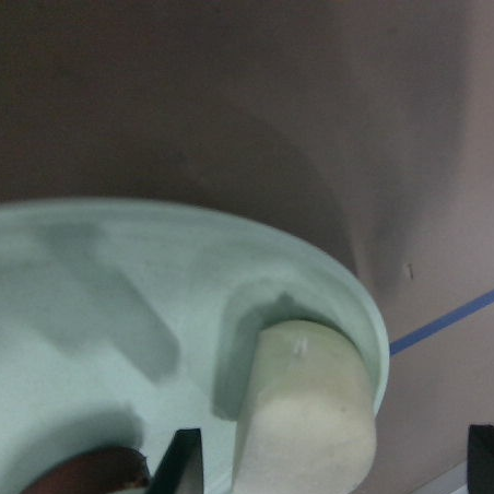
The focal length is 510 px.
Query: What vertical jog, in the tool frame, puts the fingertips in line with the plate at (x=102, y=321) (inches)? Positive means up.
Result: 1.8
Query: How far do I need to slide sideways to line up with the plate (inches)? Positive means right.
Result: -2.4
